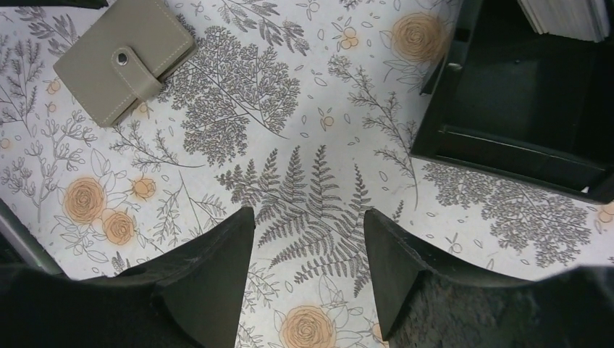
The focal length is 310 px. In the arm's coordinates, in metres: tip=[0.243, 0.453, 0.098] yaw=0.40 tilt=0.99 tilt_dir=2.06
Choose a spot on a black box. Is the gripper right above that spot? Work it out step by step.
Black box: pixel (521, 101)
Where the gripper would land: (326, 214)
Gap right in the picture ≈ 0.143 m
Gap up in the picture ≈ 0.081 m
Picture right, in the arm's axes = (cos(yaw), sin(yaw)) = (cos(0.40), sin(0.40)) = (0.921, 0.389)
Picture up, in the arm's axes = (-sin(yaw), cos(yaw)) = (-0.389, 0.921)
Move = gap right × picture right + gap up × picture up = 0.143 × (0.921, 0.389) + 0.081 × (-0.389, 0.921) = (0.100, 0.130) m
New position = tip + move = (0.243, 0.453) + (0.100, 0.130) = (0.343, 0.583) m
Length of the move = √(0.100² + 0.130²) = 0.164 m
Lined up (within 0.02 m)? 0.164 ≥ 0.02, so no
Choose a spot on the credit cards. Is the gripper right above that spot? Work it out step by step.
Credit cards: pixel (568, 14)
Where the gripper would land: (326, 214)
Gap right in the picture ≈ 0.172 m
Gap up in the picture ≈ 0.138 m
Picture right, in the arm's axes = (cos(yaw), sin(yaw)) = (cos(0.40), sin(0.40)) = (0.921, 0.389)
Picture up, in the arm's axes = (-sin(yaw), cos(yaw)) = (-0.389, 0.921)
Move = gap right × picture right + gap up × picture up = 0.172 × (0.921, 0.389) + 0.138 × (-0.389, 0.921) = (0.105, 0.194) m
New position = tip + move = (0.243, 0.453) + (0.105, 0.194) = (0.348, 0.647) m
Length of the move = √(0.105² + 0.194²) = 0.221 m
Lined up (within 0.02 m)? 0.221 ≥ 0.02, so no
